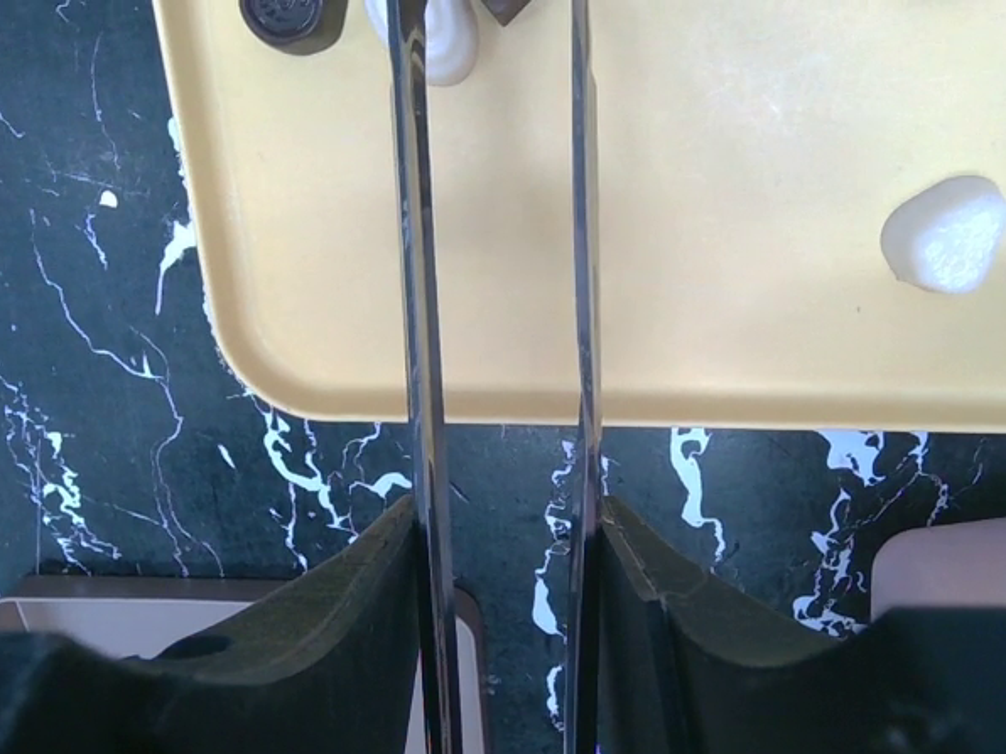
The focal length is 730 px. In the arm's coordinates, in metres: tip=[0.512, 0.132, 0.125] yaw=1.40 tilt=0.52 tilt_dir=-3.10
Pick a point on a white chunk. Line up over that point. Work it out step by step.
White chunk: at (941, 236)
Spot straight below the gripper: (544, 362)
Offset right in the picture ≈ 0.111 m
Offset up in the picture ≈ 0.044 m
Picture right, in the arm's axes = (cos(yaw), sin(yaw)) = (cos(1.40), sin(1.40)) = (0.170, 0.985)
Picture up, in the arm's axes = (-sin(yaw), cos(yaw)) = (-0.985, 0.170)
Move = offset right * picture right + offset up * picture up = 0.111 * (0.170, 0.985) + 0.044 * (-0.985, 0.170) = (-0.024, 0.117) m
New position = tip + move = (0.512, 0.132) + (-0.024, 0.117) = (0.488, 0.249) m
Distance to move = sqrt((-0.024)^2 + 0.117^2) = 0.119 m
Lined up before moving (within 0.02 m)? 0.119 >= 0.02, so no
